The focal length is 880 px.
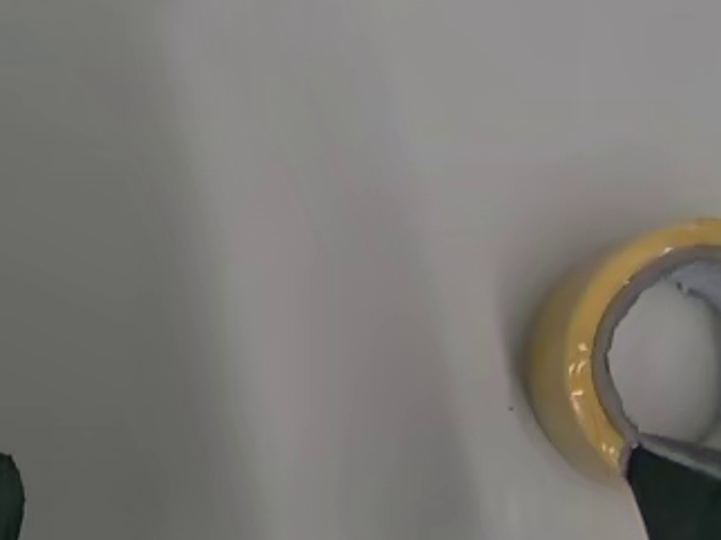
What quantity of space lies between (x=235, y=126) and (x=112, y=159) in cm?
2.0

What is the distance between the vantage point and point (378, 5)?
0.486 feet

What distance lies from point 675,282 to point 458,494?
0.049m

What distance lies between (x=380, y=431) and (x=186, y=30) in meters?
0.071

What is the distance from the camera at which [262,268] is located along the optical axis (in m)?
0.140

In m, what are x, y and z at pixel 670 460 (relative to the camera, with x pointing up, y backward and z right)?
(-0.020, -0.093, 0.032)

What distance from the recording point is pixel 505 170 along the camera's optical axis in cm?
14.7

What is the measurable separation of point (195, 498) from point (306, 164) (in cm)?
5.6

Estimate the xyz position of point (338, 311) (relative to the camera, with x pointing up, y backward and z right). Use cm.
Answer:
(-0.7, -14.0, -0.4)

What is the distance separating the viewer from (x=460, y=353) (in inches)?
5.59

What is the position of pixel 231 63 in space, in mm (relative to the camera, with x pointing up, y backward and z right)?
(33, -143, -21)

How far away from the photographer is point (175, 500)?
132mm

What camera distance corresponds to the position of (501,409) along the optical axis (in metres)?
0.141

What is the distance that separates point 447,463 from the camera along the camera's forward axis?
0.139m

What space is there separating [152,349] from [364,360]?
3.4 centimetres

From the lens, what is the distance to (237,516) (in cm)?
13.3

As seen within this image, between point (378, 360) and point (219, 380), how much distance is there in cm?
2.5

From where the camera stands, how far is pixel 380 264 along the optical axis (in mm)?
142
